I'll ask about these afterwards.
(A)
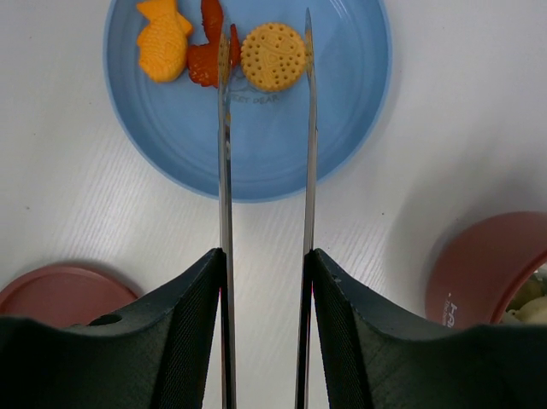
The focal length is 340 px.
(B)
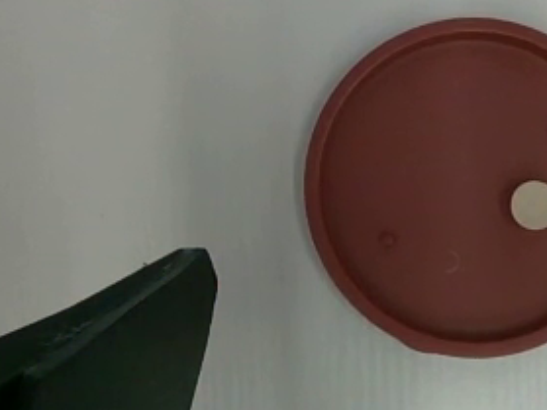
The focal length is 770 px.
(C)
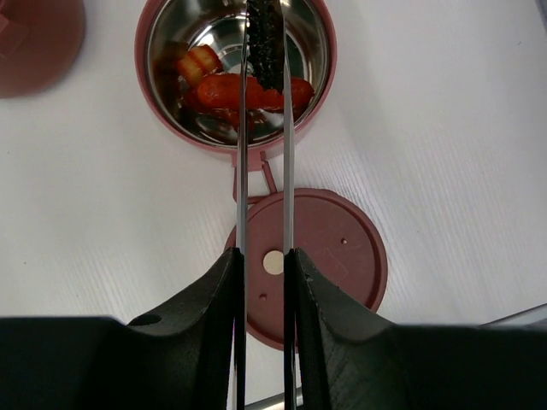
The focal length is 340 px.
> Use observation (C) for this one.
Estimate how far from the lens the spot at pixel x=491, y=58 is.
29.9 cm
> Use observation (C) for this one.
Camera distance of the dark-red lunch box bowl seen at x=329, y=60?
23.9 cm
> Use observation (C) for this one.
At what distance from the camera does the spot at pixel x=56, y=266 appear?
30.5 cm
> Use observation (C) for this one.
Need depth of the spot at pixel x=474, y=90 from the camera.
30.0 cm
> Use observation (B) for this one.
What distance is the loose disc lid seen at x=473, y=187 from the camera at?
31.9 cm
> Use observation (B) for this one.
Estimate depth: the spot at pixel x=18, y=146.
35.2 cm
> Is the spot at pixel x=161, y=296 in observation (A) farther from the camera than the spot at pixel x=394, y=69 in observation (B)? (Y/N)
N
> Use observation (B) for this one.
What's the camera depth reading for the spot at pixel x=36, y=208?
34.9 cm
